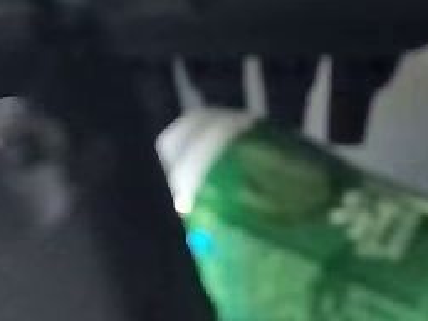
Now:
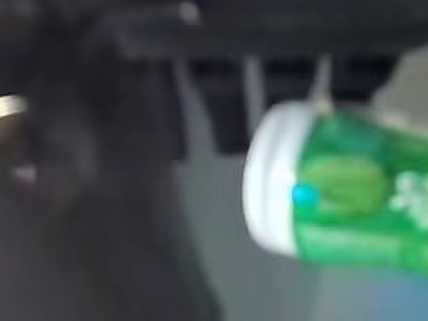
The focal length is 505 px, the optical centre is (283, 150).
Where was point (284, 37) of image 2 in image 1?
on the gripper
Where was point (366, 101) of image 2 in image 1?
on the gripper
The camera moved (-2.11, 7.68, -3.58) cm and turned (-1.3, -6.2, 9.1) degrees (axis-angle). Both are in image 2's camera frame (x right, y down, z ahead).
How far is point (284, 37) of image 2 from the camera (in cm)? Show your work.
Match in image 1: it moves with the camera, so can't triangulate
Estimated depth ≈ 6.5 cm
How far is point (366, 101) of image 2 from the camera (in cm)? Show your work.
Match in image 1: it moves with the camera, so can't triangulate
Estimated depth ≈ 13.3 cm
